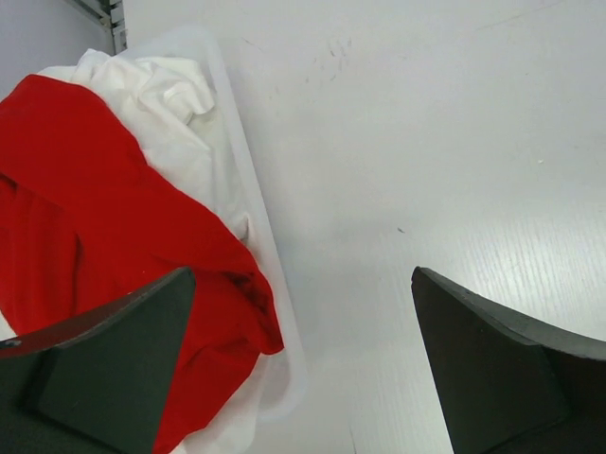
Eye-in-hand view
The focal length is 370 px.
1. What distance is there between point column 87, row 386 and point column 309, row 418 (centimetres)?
33.5 cm
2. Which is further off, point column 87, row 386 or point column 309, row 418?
point column 309, row 418
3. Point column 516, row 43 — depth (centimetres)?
33.8 cm
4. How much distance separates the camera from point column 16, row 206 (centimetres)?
25.5 cm
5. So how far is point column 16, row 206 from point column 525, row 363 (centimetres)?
30.7 cm
